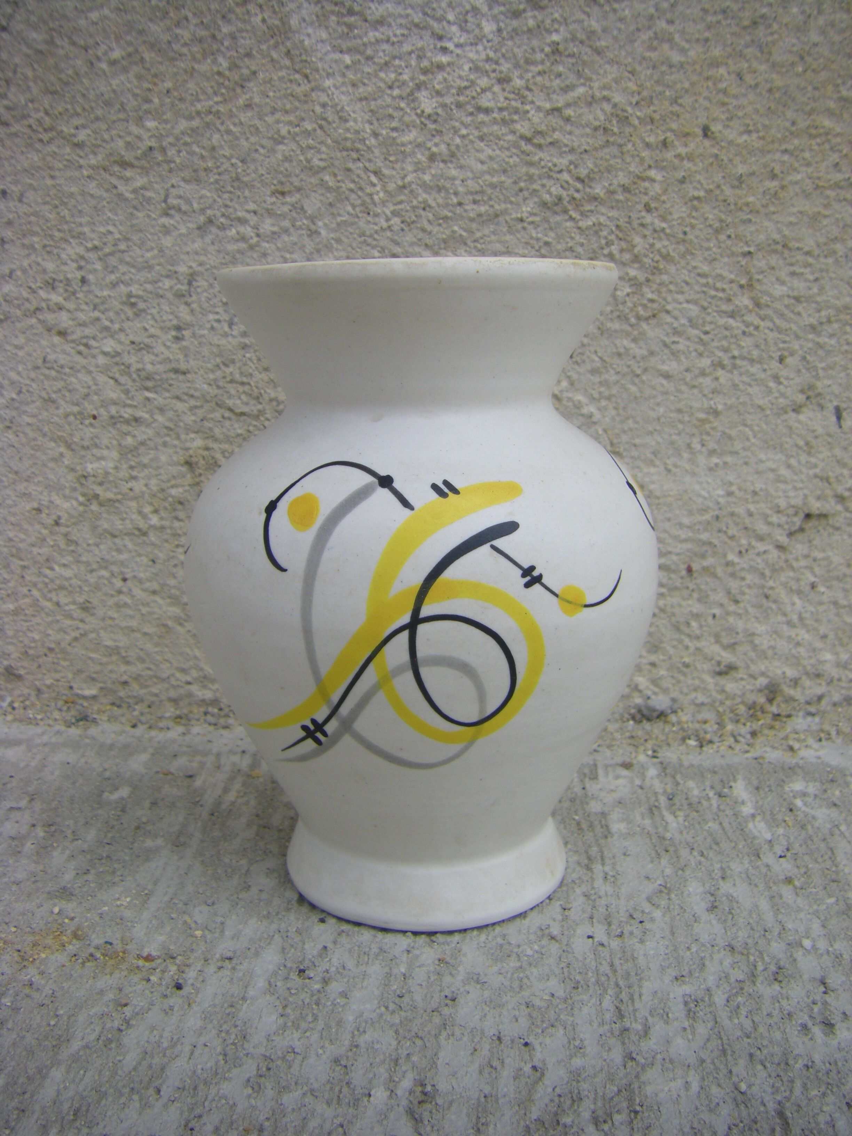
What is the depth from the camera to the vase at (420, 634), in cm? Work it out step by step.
Opposite edges: (420, 258), (420, 931)
Actual size across the line of sight ≈ 21.0 cm
Size in the image = 931 - 258 = 673 px
Focal length ≈ 1250 px
Distance from the camera = focal length × actual size / size in the image = 1250 × 21.0 / 673 = 39.0 cm
